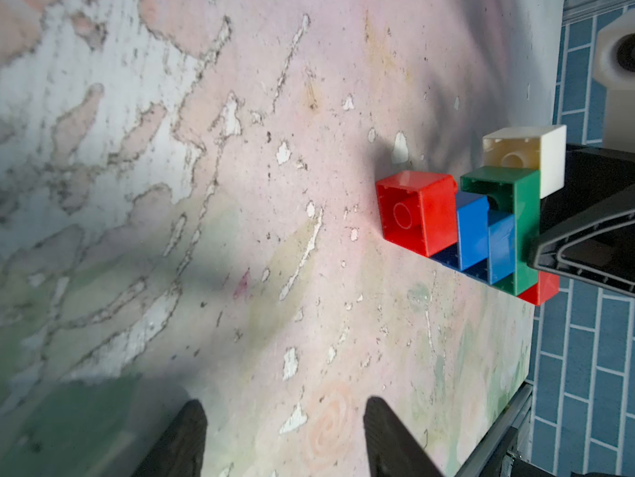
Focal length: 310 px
Q: Where does the green bar at column 511, row 187 sit, left or right, with respect to the gripper?
A: right
Q: Where does the blue lego brick at column 468, row 253 sit, left or right, with respect to the gripper?
A: right
Q: From the camera's perspective on the wrist, up or down to point at the green bar at column 511, row 187?
A: up
Q: how far ahead along the gripper direction is the blue lego brick at column 468, row 253
Give it in centimeters. Digits only.
A: 7.1
Q: How far in front of the end effector tip, along its axis, is the green bar at column 511, row 187? Give it in centimeters. Digits only.
A: 9.1
